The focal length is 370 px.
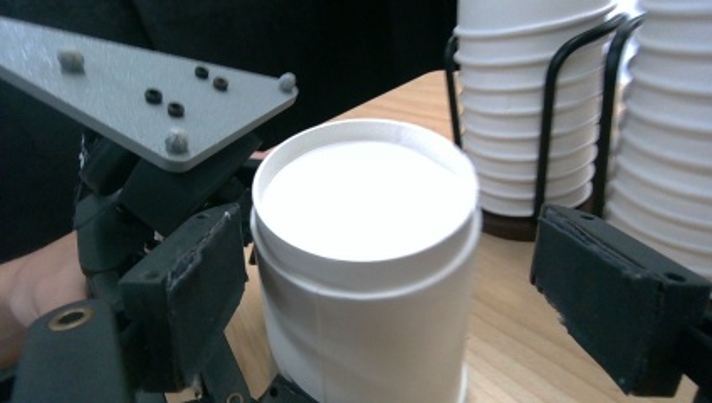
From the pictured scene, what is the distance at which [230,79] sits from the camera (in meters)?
0.122

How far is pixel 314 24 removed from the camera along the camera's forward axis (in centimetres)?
118.1

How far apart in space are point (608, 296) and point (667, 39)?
0.434ft

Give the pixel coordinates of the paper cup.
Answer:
[365,252]

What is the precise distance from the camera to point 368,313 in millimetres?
96

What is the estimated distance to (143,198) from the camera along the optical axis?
112 millimetres

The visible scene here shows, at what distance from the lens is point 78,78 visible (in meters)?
0.094

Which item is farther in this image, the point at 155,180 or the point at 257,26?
the point at 257,26

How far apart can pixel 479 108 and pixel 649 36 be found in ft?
0.294

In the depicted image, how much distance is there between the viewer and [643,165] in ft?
0.555

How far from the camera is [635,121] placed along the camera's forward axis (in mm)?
167

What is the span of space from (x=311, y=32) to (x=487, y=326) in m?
1.179

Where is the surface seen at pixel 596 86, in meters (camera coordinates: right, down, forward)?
(0.135, -0.064, 0.202)

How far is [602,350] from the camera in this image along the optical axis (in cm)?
7.3

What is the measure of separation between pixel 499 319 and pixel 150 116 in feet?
0.640

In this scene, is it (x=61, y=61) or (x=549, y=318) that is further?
(x=549, y=318)

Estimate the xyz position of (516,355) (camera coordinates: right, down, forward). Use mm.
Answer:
(82, 79, 186)

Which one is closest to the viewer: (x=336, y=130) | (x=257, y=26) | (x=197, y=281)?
(x=197, y=281)
